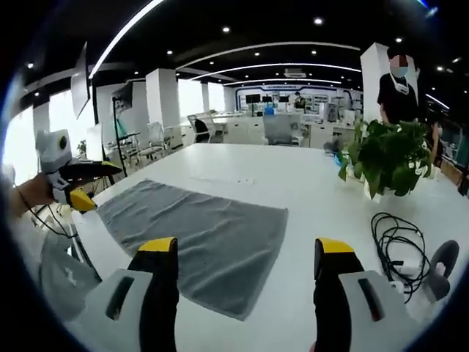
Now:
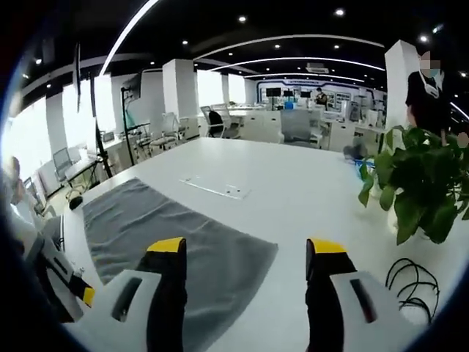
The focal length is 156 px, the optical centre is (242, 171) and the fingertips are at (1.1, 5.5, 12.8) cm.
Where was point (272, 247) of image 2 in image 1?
[284, 211]
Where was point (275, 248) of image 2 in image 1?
[286, 212]
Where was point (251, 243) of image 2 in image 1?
[269, 211]
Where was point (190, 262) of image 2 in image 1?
[224, 232]
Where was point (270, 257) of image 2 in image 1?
[285, 218]
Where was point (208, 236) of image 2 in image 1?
[236, 211]
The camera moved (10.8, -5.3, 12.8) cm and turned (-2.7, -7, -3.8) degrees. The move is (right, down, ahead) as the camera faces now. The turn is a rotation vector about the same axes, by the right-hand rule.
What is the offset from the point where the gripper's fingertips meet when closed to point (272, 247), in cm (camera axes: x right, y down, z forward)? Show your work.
Same point in image 1: (284, 211)
Lens distortion: too large to triangulate
Estimated depth ≈ 29.9 cm
Right of the camera ≈ 6.4 cm
Down from the camera ≈ 16.2 cm
From the fingertips = (right, down, depth) - fingertips = (6.4, 16.2, 29.9) - (1.1, 5.5, 12.8) = (5.3, 10.7, 17.1) cm
Between the fingers? no
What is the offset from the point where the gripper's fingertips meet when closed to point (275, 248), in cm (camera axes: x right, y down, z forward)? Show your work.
Same point in image 1: (286, 212)
Lens distortion: too large to triangulate
Estimated depth ≈ 29.5 cm
Right of the camera ≈ 7.0 cm
Down from the camera ≈ 16.4 cm
From the fingertips = (right, down, depth) - fingertips = (7.0, 16.4, 29.5) - (1.1, 5.5, 12.8) = (5.9, 10.9, 16.7) cm
Between the fingers? no
